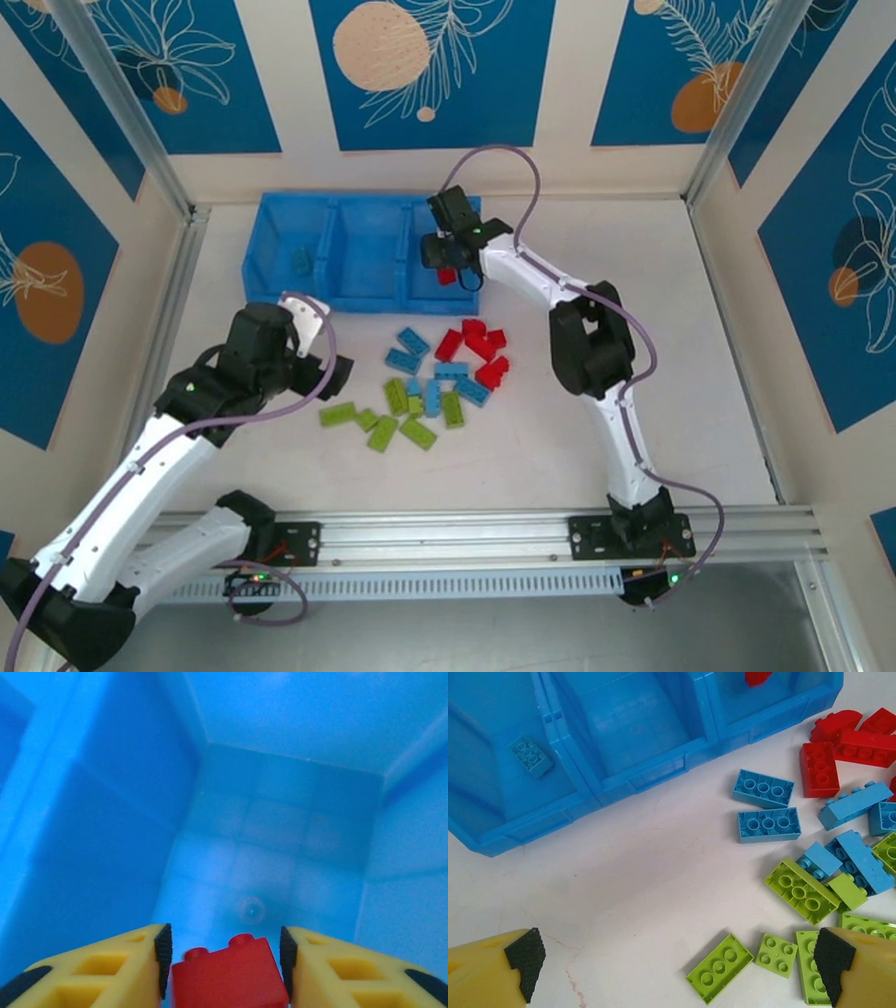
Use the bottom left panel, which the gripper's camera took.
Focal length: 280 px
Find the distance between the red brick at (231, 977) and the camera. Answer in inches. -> 3.2 inches.
